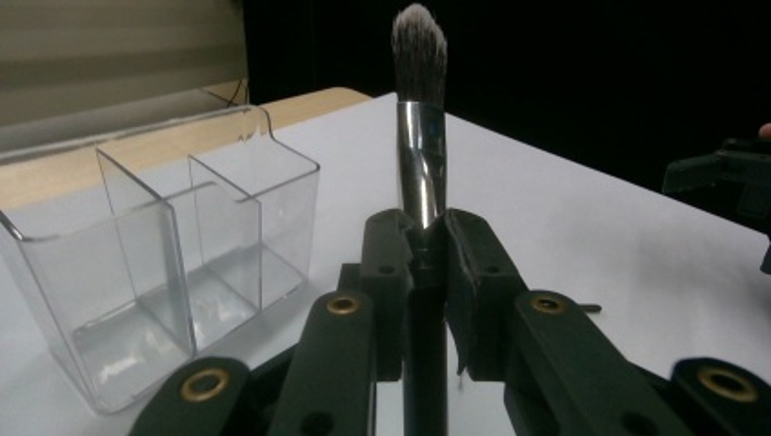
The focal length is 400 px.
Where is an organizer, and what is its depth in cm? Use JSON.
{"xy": [157, 255], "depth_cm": 15.2}
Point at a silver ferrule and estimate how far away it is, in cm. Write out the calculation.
Position in the image: (420, 148)
Edges: (421, 104), (421, 229)
Size in the image = 229 − 104 = 125 px
True size ≈ 2.8 cm
Depth = focal length × true size ÷ size in the image = 400 × 2.8 ÷ 125 = 9.0 cm
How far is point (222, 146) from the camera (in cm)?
22.0
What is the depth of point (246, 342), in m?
0.215
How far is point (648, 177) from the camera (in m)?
0.859
